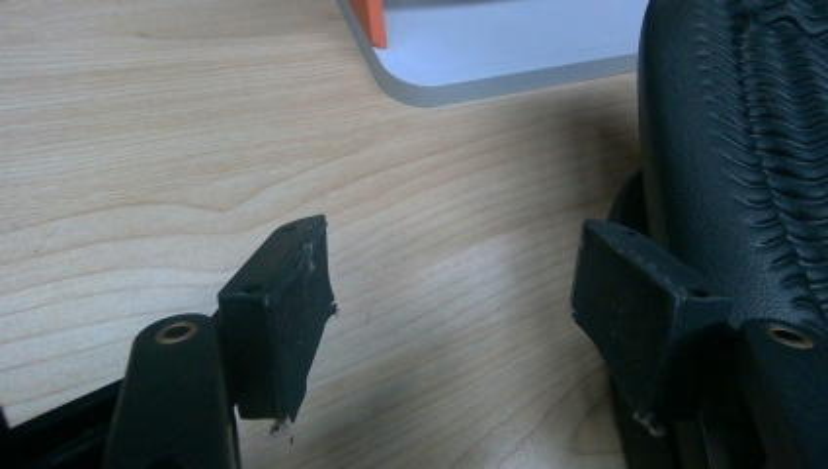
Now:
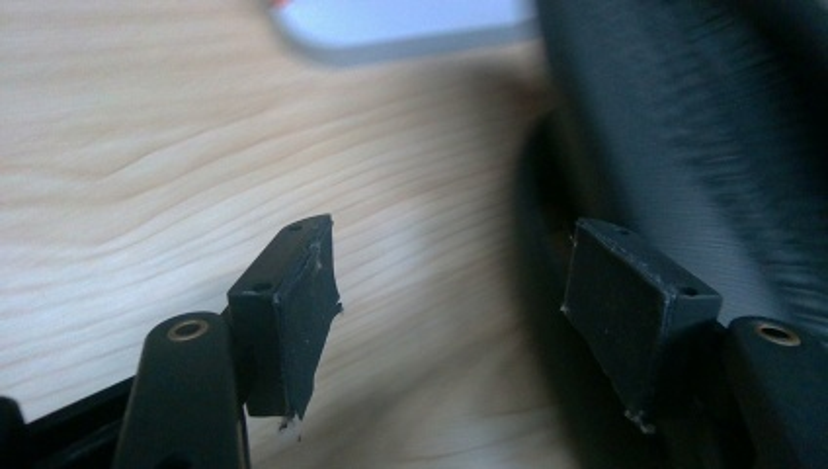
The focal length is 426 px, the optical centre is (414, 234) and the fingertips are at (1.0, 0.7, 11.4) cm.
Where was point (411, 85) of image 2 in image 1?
[503, 120]
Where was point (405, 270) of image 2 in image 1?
[496, 305]
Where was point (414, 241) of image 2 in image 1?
[506, 276]
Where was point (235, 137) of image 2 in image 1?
[338, 174]
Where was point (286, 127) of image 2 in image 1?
[383, 164]
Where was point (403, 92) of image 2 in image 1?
[495, 127]
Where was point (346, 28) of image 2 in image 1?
[439, 69]
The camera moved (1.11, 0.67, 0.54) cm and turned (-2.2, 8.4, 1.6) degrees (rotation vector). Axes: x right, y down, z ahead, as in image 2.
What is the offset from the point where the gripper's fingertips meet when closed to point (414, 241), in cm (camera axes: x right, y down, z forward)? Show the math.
In image 1: (506, 276)
Lens distortion: small
With the camera's turn undone = (506, 276) rotated by (2.2, -8.4, -1.6) degrees = (443, 257)
Shift in x = 443 - 414 = 29 px
Pixels from centre = 443 - 414 = 29 px
Depth = (focal length × move right - pixels from centre × move ahead) / shift = (426 × 1.11 - 29 × 0.54) / 29 = (472.86 - 15.66) / 29 = 457.2 / 29 = 15.8 cm
Right of the camera = (x - centre x) × depth / focal length = (414 - 414) × 15.8 / 426 = 0.0 cm
Down from the camera = (y - centre y) × depth / focal length = (241 - 234) × 15.8 / 426 = 0.3 cm
From the fingertips = (right, down, depth) - fingertips = (0.0, 0.3, 15.8) - (1.0, 0.7, 11.4) = (-1.0, -0.4, 4.4) cm
Is that point where the fingertips would close? no
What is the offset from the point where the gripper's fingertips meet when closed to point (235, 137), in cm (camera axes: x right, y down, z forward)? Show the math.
In image 1: (338, 174)
Lens distortion: small
With the camera's turn undone = (338, 174) rotated by (2.2, -8.4, -1.6) degrees = (269, 158)
Shift in x = 269 - 235 = 34 px
Pixels from centre = 269 - 414 = -145 px
Depth = (focal length × move right - pixels from centre × move ahead) / shift = (426 × 1.11 - (-145) × 0.54) / 34 = (472.86 - (-78.3)) / 34 = 551.16 / 34 = 16.2 cm
Right of the camera = (x - centre x) × depth / focal length = (235 - 414) × 16.2 / 426 = -6.8 cm
Down from the camera = (y - centre y) × depth / focal length = (137 - 234) × 16.2 / 426 = -3.7 cm
From the fingertips = (right, down, depth) - fingertips = (-6.8, -3.7, 16.2) - (1.0, 0.7, 11.4) = (-7.8, -4.4, 4.8) cm
Is that point where the fingertips would close? no
